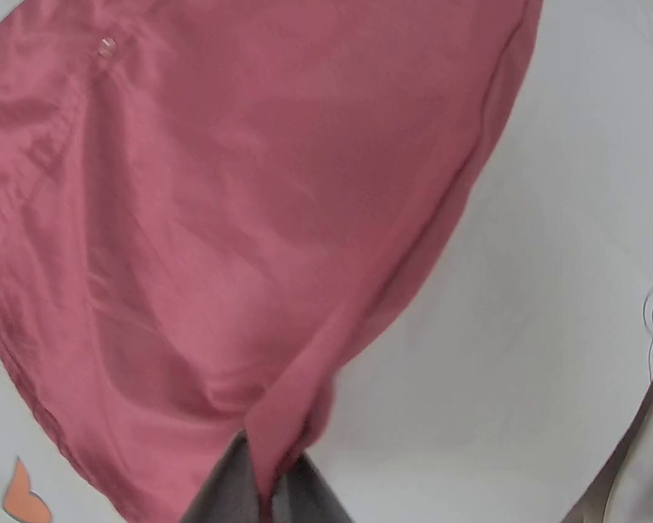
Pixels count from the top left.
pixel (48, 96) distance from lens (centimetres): 14.0
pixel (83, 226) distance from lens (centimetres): 11.9
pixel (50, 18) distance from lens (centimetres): 15.5
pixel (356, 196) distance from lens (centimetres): 11.5
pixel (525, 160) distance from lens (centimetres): 11.5
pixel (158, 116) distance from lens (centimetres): 12.8
